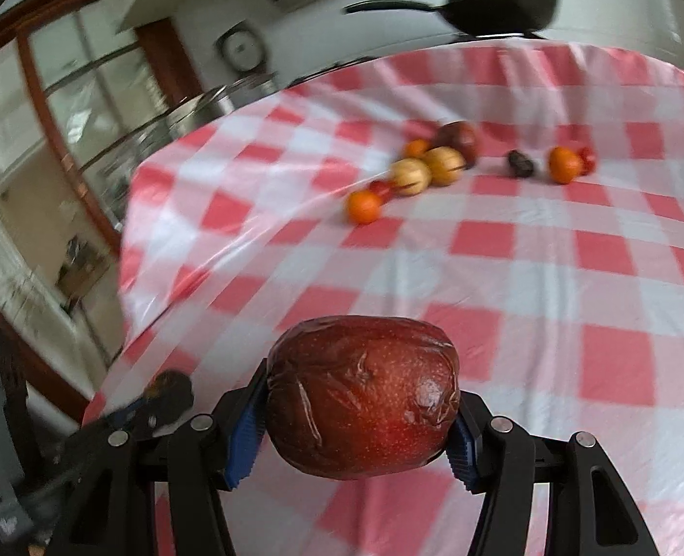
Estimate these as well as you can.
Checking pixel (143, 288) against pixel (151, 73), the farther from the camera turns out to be pixel (151, 73).
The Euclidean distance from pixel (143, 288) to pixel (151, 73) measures 1.540 m.
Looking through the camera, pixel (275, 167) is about 0.375 m away.
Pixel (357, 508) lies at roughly 0.120 m from the camera.
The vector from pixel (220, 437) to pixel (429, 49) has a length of 0.449 m.
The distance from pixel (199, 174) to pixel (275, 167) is 0.102 m.
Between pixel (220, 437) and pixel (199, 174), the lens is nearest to pixel (220, 437).
